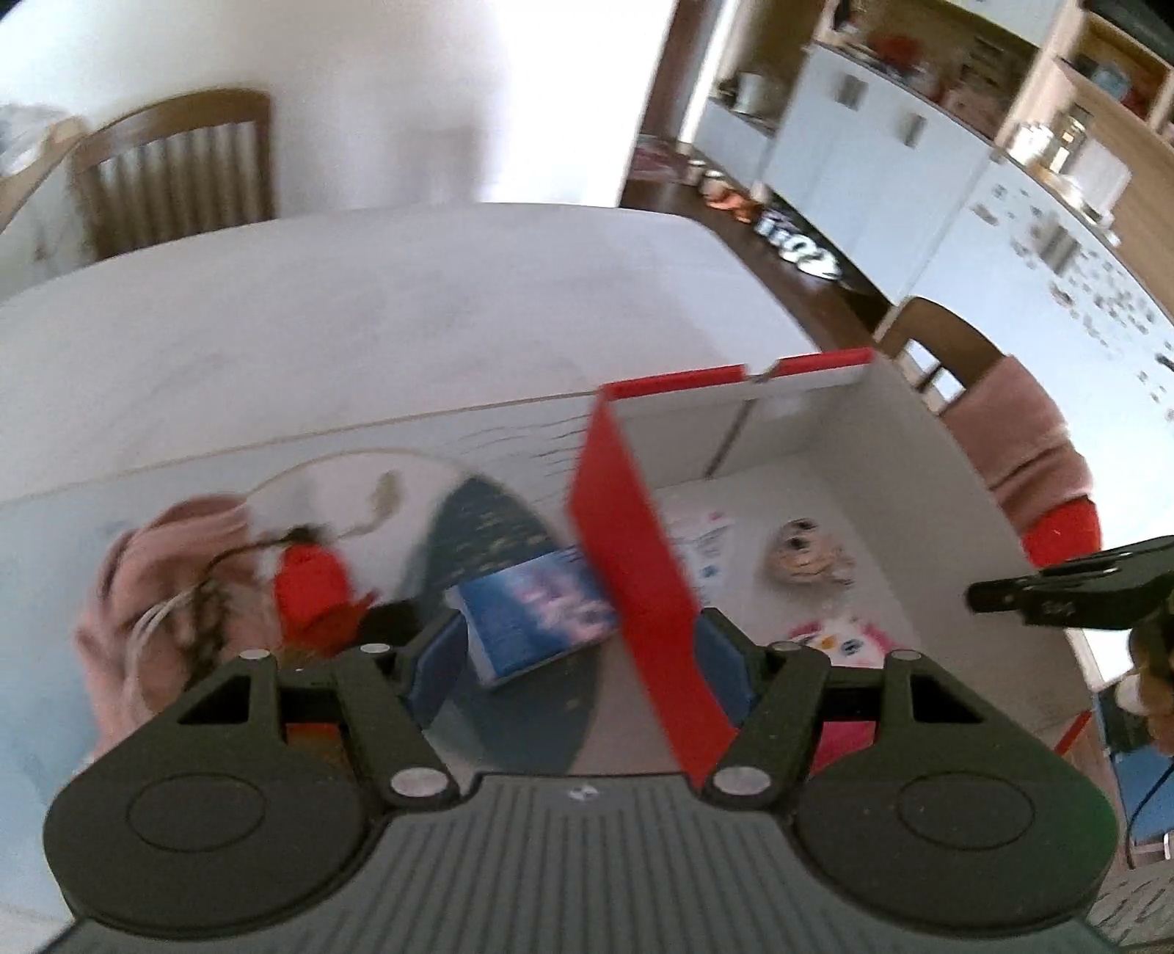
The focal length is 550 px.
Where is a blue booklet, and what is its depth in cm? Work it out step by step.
Pixel: (527, 614)
Edge pixels: (513, 567), (552, 659)
Span in the image = √((552 - 513)² + (659 - 567)²) = 100 px
True span ≈ 5.0 cm
Distance from the camera = focal length · true span / span in the image = 550 · 5.0 / 100 = 27.5 cm
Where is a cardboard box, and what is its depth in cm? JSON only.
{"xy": [829, 439], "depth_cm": 37.2}
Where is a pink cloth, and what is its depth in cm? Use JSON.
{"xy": [1012, 432], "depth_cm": 52.7}
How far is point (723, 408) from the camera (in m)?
0.292
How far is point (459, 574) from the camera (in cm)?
29.2
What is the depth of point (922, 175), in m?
1.476
